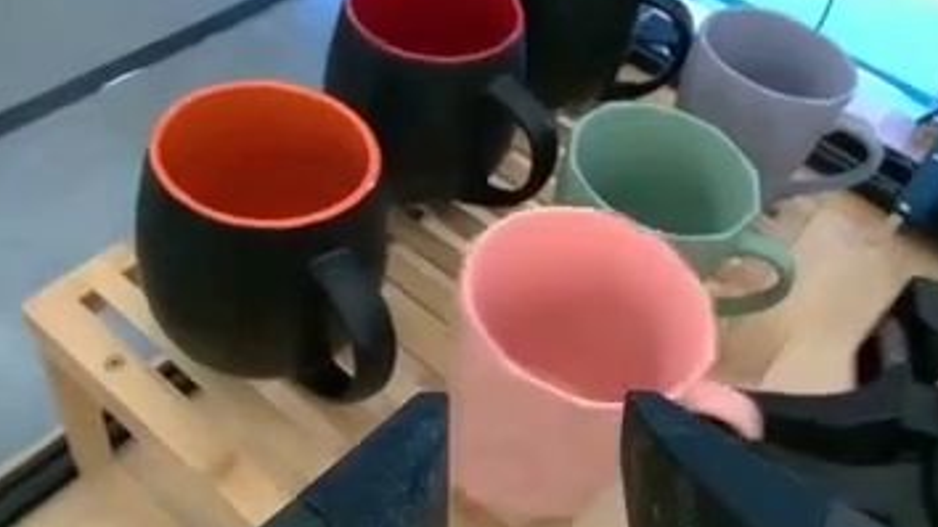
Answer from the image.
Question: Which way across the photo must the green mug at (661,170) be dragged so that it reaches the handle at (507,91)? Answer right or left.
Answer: left

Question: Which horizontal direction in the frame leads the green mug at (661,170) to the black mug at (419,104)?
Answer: left

